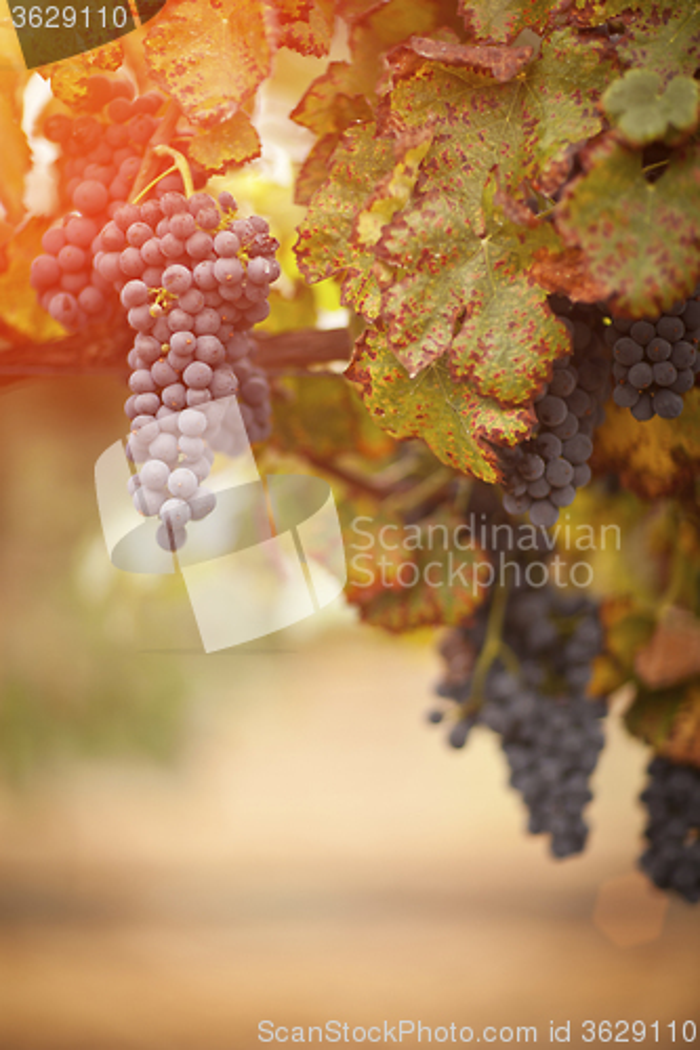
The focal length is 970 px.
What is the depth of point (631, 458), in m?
0.60
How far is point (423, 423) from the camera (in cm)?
46.2
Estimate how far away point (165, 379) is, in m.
0.45
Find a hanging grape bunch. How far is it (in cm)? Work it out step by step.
Location: (188, 343)
Edges: (175, 549), (192, 196)
Size in pixels = sqrt((192 - 175)^2 + (549 - 196)^2) = 353 px
Real size: about 16.5 cm
Distance = focal length * real size / size in pixels = 970 * 16.5 / 353 = 45.3 cm
